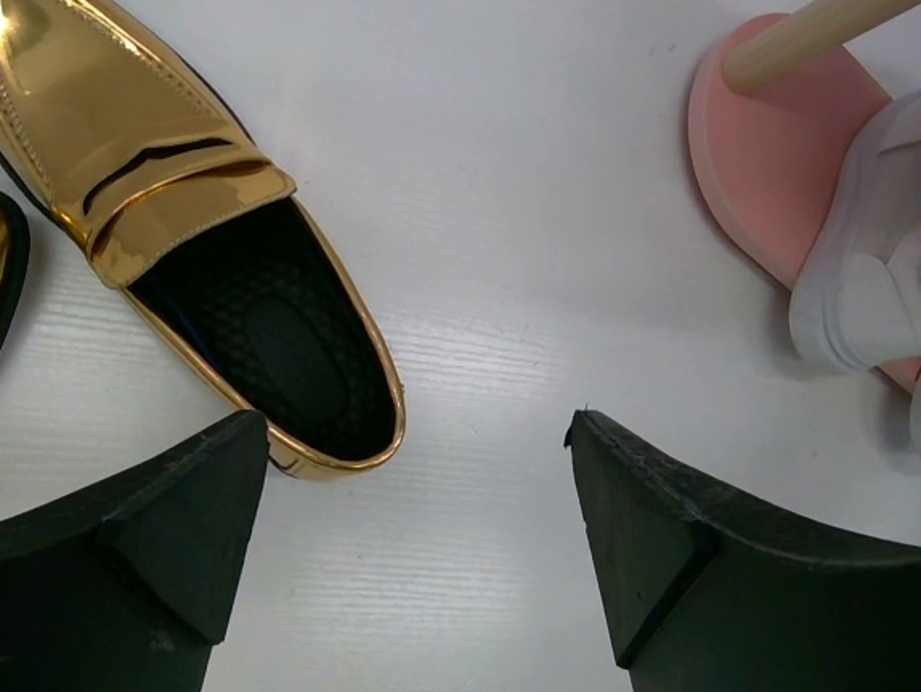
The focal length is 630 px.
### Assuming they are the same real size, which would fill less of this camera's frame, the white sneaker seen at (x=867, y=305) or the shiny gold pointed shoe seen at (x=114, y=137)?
The white sneaker

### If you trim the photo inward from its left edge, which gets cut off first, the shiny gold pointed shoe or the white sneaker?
The shiny gold pointed shoe

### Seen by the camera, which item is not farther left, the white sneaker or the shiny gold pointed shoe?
The white sneaker

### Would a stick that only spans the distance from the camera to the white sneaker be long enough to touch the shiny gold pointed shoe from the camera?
Yes

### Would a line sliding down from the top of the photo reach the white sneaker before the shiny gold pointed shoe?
No

